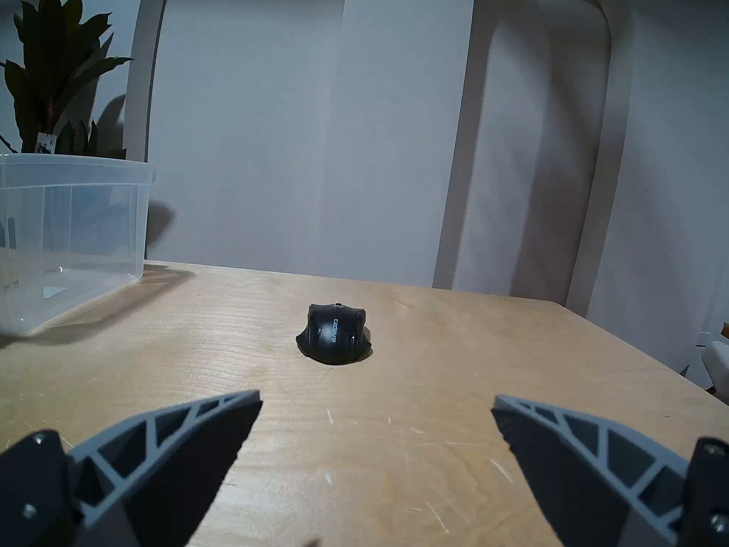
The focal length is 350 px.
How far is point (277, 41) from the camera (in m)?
1.37
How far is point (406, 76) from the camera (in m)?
1.30
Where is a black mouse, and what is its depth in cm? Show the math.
Pixel: (335, 339)
Edges: (297, 335), (365, 332)
Span in pixels = sqrt((365 - 297)^2 + (335 - 332)^2) = 68 px
True span: about 7.0 cm
Depth = focal length * true span / span in pixels = 350 * 7.0 / 68 = 36.0 cm
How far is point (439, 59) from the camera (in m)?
1.29
